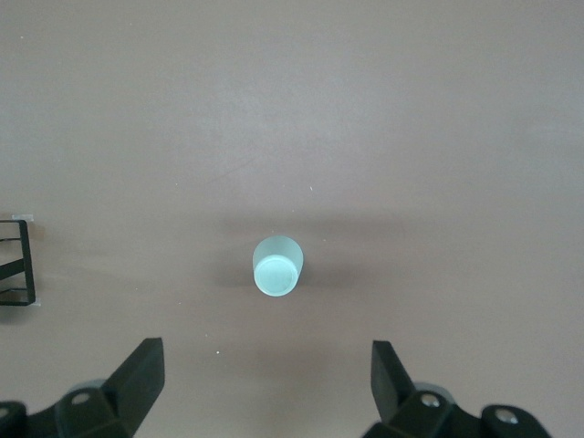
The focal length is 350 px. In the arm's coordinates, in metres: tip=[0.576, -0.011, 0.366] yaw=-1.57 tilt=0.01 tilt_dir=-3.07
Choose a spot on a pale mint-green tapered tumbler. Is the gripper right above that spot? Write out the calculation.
Pale mint-green tapered tumbler: at (278, 259)
Where the gripper would land: (284, 228)
Offset right in the picture ≈ -0.006 m
Offset up in the picture ≈ -0.026 m
Picture right, in the arm's axes = (cos(yaw), sin(yaw)) = (cos(-1.57), sin(-1.57)) = (0.001, -1.000)
Picture up, in the arm's axes = (-sin(yaw), cos(yaw)) = (1.000, 0.001)
Move = offset right × picture right + offset up × picture up = -0.006 × (0.001, -1.000) + (-0.026) × (1.000, 0.001) = (-0.026, 0.006) m
Goal = tip + move = (0.576, -0.011) + (-0.026, 0.006) = (0.550, -0.005) m
Length of the move = √((-0.026)² + 0.006²) = 0.027 m
Lined up (within 0.02 m)? 0.027 ≥ 0.02, so no
